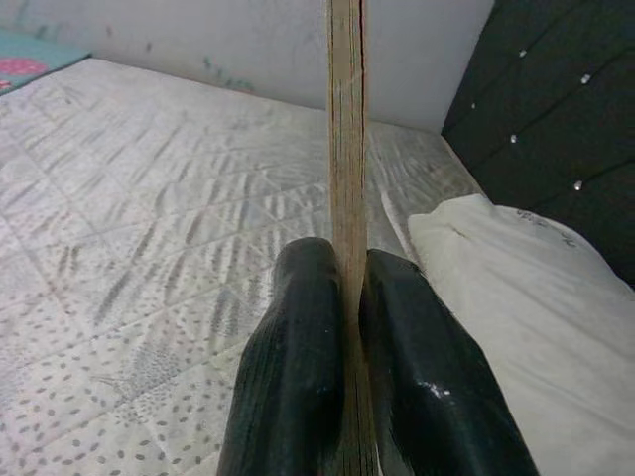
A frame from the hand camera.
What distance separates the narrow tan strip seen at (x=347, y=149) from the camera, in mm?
The camera sees the narrow tan strip seen at (x=347, y=149) at a depth of 90 mm.
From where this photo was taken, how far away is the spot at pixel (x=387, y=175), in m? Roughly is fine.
Along the camera's viewing axis, the spot at pixel (x=387, y=175) is 1.06 m out.
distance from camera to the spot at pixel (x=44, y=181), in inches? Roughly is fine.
Looking through the camera, the spot at pixel (x=44, y=181) is about 28 in away.
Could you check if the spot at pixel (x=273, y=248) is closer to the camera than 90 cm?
Yes
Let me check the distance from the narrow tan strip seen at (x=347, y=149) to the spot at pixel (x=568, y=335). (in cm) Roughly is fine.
The distance of the narrow tan strip seen at (x=347, y=149) from the spot at pixel (x=568, y=335) is about 49 cm.
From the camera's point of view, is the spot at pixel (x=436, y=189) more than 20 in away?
Yes
